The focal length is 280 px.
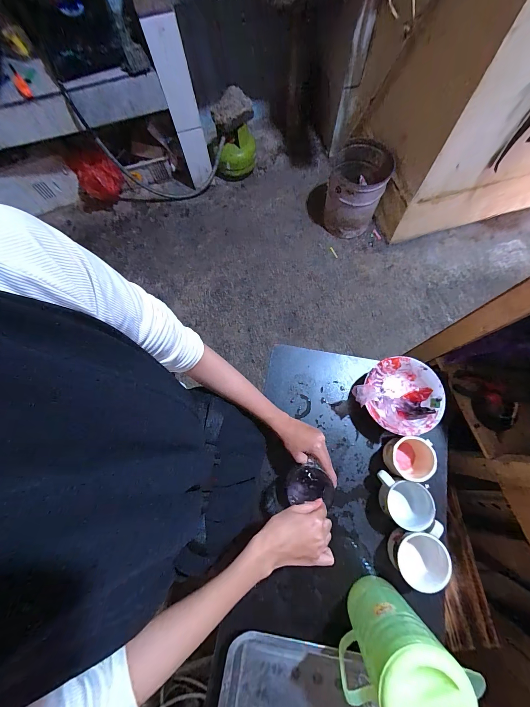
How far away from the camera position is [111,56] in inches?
51.87

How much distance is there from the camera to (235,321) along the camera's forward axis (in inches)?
58.37

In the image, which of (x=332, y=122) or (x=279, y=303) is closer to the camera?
(x=279, y=303)

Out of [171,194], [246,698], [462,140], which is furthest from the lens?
[171,194]

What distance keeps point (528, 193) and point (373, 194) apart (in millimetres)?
953

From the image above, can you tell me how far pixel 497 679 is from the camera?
0.644m

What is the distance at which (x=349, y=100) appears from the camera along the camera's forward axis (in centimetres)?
160.8

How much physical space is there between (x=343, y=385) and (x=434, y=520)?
29.0cm

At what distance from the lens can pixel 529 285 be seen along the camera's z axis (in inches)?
16.93

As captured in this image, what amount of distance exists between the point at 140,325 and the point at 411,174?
4.901ft

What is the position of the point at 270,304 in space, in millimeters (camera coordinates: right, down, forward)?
(27, -256, 1481)

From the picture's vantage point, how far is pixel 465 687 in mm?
330

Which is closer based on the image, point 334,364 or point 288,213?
point 334,364

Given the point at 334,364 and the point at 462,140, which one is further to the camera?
the point at 462,140

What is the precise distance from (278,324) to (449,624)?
1158mm

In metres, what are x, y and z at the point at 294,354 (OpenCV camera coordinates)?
(0.067, 0.001, 0.655)

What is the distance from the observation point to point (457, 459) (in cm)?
67.6

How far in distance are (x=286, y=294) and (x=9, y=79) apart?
1667mm

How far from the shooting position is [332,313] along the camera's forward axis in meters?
1.425

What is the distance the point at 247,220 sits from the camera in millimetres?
1666

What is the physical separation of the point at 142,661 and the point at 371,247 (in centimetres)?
172.4

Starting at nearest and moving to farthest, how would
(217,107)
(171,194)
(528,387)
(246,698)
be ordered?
(246,698) → (528,387) → (217,107) → (171,194)

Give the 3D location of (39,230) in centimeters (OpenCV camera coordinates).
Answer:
(-15.5, -8.5, 19.4)
